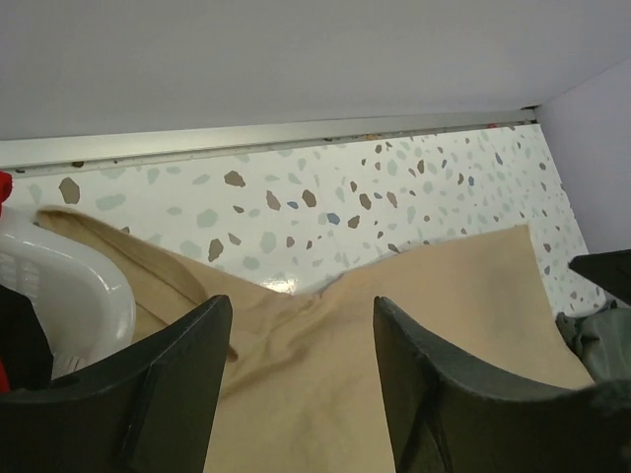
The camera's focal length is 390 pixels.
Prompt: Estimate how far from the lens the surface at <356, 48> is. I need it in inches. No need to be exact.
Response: About 12 in.

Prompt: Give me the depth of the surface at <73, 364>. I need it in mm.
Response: About 200 mm.

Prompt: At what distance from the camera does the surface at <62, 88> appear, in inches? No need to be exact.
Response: About 9 in.

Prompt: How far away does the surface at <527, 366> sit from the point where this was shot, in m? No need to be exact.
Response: About 0.50 m.

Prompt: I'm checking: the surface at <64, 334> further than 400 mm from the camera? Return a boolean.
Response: False

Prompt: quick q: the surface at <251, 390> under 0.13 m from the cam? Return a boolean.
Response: False

